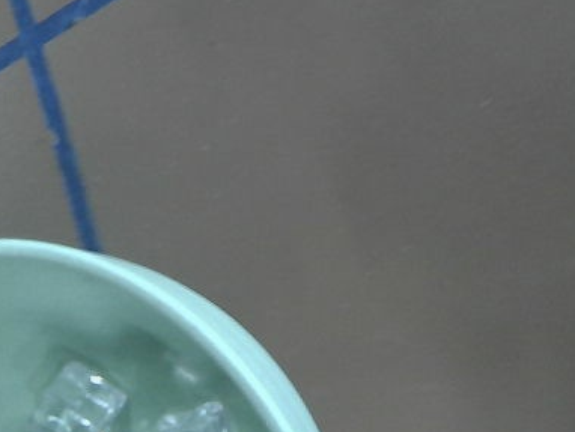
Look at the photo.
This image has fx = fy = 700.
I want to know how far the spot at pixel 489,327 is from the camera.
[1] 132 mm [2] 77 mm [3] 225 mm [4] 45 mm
[3] 225 mm

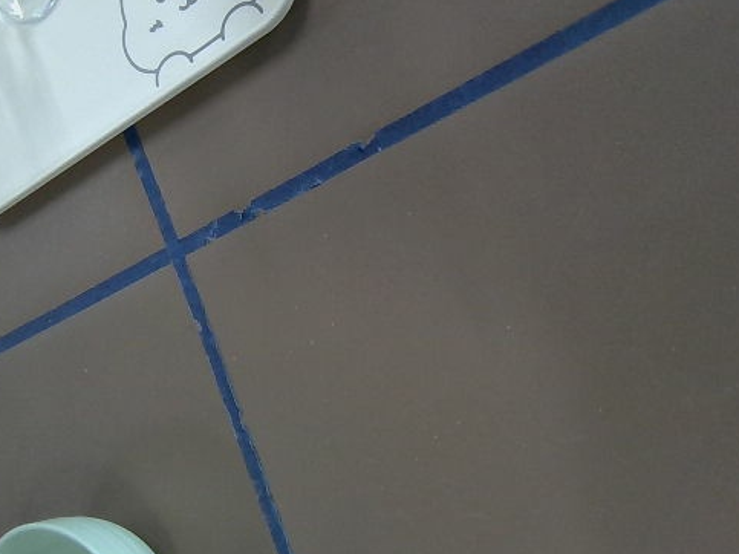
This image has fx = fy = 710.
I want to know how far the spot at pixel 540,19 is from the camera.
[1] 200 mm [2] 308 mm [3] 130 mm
[2] 308 mm

